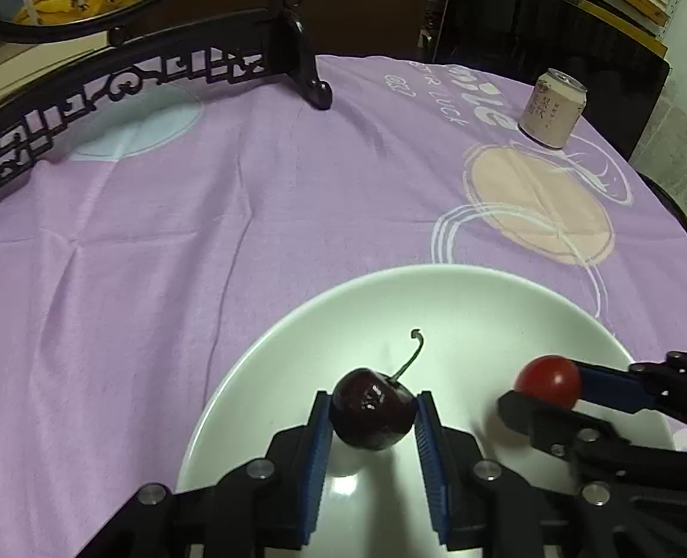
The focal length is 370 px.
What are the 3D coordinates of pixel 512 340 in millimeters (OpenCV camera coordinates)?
(94, 33, 186)

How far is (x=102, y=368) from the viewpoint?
163 millimetres

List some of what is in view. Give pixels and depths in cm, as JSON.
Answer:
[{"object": "dark stemmed cherry", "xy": [371, 415], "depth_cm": 10.3}]

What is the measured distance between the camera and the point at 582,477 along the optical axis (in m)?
0.079

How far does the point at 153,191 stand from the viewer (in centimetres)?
25.2

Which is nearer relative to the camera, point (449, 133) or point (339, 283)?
point (339, 283)

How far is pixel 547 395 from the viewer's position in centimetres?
13.6

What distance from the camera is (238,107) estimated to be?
1.111 ft

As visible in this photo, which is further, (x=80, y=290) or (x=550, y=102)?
(x=550, y=102)

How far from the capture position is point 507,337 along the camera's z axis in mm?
186

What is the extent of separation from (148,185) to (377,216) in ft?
0.599

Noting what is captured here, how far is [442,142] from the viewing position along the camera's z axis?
33.0cm

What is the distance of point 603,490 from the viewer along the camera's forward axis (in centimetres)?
5.4

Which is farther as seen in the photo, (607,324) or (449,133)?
(449,133)

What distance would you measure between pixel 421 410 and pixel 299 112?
32.1cm

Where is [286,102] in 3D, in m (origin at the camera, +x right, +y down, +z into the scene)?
(-0.062, -0.186, 0.350)

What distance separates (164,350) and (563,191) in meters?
0.364

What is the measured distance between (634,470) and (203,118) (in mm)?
401
